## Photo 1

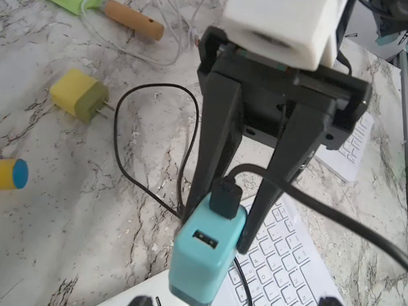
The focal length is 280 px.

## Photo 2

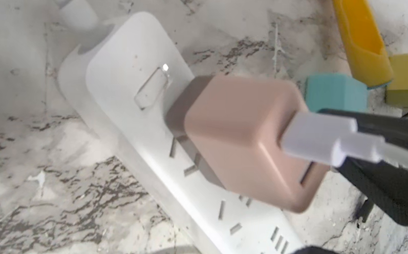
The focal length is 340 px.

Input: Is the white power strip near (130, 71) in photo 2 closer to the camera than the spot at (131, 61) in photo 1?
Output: Yes.
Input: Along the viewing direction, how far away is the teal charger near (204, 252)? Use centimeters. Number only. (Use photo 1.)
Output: 13.2
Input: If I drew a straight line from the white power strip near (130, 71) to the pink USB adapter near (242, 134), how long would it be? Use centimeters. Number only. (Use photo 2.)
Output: 4.5
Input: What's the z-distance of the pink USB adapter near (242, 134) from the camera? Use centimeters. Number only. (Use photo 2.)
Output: 11.3
